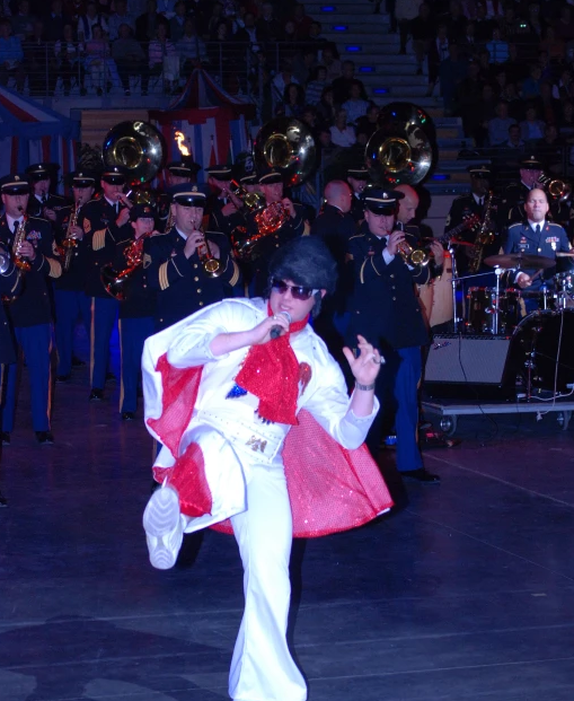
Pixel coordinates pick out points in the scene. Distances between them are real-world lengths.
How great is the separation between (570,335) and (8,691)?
22.4 feet

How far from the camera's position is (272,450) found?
193 inches

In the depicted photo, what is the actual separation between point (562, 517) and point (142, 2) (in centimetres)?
1340

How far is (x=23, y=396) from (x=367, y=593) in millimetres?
6731

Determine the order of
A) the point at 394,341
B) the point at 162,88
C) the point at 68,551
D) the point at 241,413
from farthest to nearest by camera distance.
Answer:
the point at 162,88 > the point at 394,341 > the point at 68,551 > the point at 241,413

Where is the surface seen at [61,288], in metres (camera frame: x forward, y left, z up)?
(13.01, 2.25, 0.62)

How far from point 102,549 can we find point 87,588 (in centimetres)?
74

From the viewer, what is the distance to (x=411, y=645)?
18.3 feet

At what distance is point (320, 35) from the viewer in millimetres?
20717

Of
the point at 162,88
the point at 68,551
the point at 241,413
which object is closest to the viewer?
the point at 241,413

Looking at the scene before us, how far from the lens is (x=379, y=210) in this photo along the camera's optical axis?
8.43m

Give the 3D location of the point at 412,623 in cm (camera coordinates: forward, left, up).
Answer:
(588, -57, -123)

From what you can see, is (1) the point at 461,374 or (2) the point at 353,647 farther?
(1) the point at 461,374

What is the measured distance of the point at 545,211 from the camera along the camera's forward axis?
451 inches

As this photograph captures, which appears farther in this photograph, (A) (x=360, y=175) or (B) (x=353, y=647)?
(A) (x=360, y=175)

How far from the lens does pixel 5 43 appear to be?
58.4 ft

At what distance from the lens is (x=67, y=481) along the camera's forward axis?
29.0 ft

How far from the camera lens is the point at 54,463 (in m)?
9.42

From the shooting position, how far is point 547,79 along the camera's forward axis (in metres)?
19.8

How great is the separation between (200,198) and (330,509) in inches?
161

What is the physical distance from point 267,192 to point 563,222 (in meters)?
4.32

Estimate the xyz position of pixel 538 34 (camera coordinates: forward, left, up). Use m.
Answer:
(20.94, -4.05, 5.09)

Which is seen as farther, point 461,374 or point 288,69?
point 288,69
